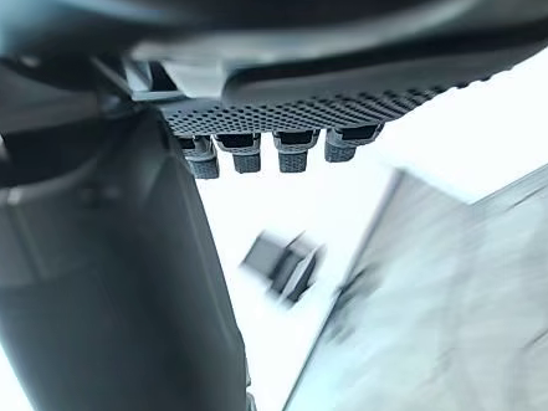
Query: Please tell me whether pixel column 308, row 117 or pixel column 112, row 333 is farther from the camera.
Result: Pixel column 308, row 117, by depth.
Query: which is nearer, pixel column 196, row 128 or pixel column 162, row 227
Result: Should be pixel column 162, row 227.
Query: Using depth, how far is pixel column 112, row 333 from pixel column 337, row 44?
Result: roughly 5.4 centimetres
Query: Please give distance of pixel column 162, row 227 from pixel column 296, row 97.
Result: I get 3.2 centimetres.
Query: Between pixel column 162, row 374 and pixel column 196, row 128, how far is it?
Result: About 5.1 centimetres.
Query: Is pixel column 337, row 44 more than 8 centimetres from where the picture was taken?
Result: No
